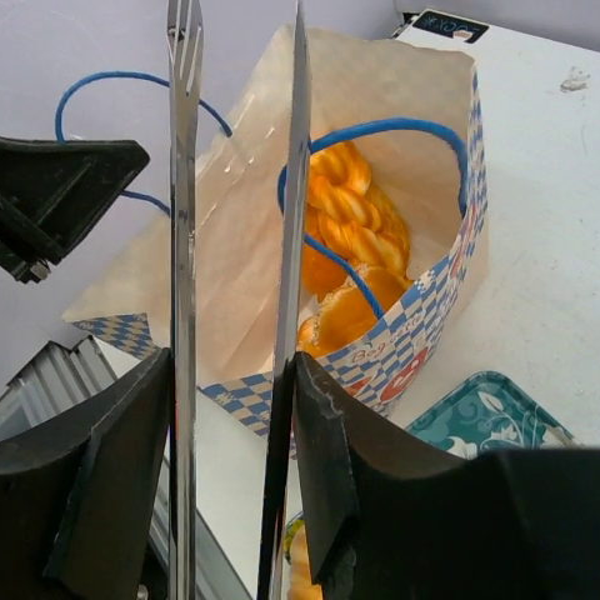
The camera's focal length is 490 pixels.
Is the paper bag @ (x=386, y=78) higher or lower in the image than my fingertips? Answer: Higher.
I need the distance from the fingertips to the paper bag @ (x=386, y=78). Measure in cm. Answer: Approx. 28.8 centimetres.
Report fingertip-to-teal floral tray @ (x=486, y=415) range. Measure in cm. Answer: Approx. 38.3 centimetres.
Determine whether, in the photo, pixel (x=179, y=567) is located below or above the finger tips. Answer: Below.
